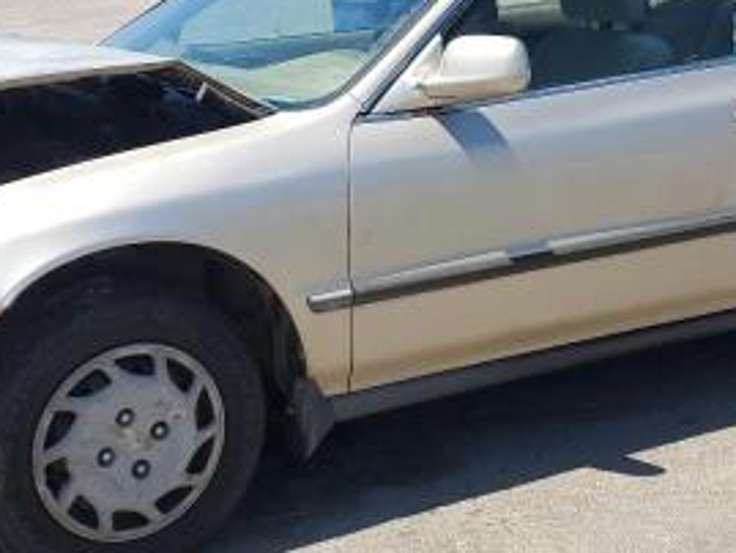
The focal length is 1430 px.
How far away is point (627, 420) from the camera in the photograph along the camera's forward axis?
4.52m

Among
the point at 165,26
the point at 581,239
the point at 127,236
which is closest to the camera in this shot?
the point at 127,236

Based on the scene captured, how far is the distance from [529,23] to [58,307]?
1.68 meters

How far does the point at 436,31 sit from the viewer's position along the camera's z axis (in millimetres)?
3844

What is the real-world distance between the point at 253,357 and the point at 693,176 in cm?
139

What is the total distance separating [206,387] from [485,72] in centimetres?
105

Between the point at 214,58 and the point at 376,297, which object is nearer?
the point at 376,297

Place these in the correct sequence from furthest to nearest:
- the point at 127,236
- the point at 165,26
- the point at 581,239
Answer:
the point at 165,26, the point at 581,239, the point at 127,236

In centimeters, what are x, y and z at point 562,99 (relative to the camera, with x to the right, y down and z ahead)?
(54, -49, 398)

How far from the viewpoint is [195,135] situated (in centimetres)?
367

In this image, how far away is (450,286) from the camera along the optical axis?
150 inches

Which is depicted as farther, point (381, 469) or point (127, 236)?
point (381, 469)

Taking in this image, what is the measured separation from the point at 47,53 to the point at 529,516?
1.80 m

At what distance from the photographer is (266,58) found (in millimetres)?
4357

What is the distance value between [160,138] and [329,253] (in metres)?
0.58

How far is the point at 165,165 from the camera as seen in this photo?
3475 mm

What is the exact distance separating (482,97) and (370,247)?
0.49m

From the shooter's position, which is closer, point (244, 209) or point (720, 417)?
point (244, 209)

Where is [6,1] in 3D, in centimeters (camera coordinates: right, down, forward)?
(-675, -514, 2662)

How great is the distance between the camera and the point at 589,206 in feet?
13.1

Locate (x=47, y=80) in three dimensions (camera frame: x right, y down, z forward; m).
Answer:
(-0.80, -0.49, 3.56)

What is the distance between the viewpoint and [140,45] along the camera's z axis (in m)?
4.62

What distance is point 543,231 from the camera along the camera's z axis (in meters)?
3.92
